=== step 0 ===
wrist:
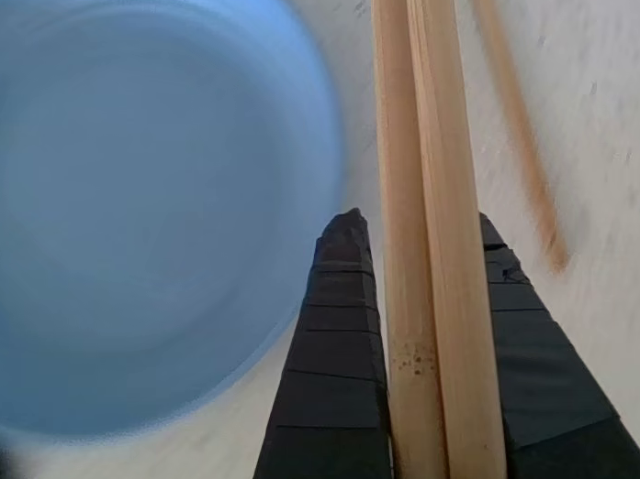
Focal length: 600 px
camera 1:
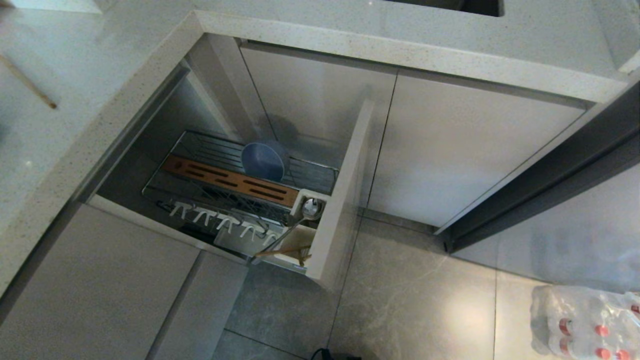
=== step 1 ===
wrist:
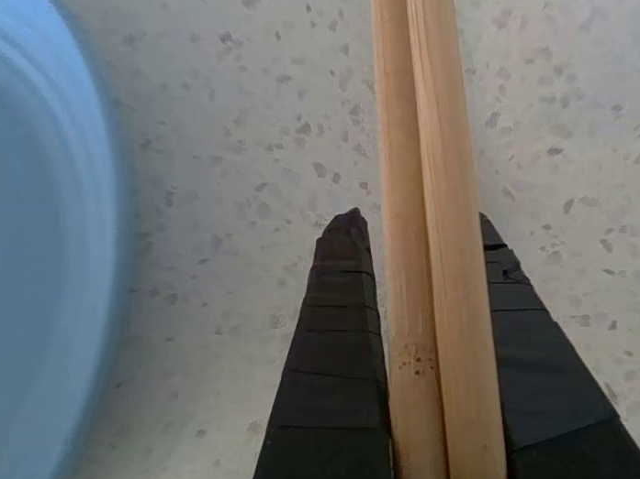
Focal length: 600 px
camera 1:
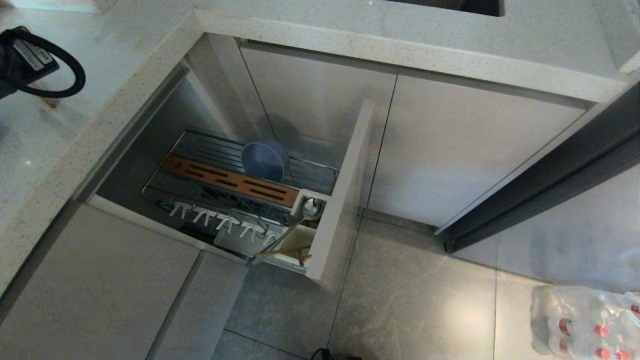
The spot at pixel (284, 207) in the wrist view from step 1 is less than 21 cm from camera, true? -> yep
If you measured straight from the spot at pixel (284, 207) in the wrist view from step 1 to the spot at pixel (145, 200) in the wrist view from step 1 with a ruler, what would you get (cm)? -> That's roughly 3.9 cm.
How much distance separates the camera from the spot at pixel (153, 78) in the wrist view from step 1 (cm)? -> About 17.4 cm.
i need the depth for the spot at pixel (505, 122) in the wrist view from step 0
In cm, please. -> Around 23.9 cm.
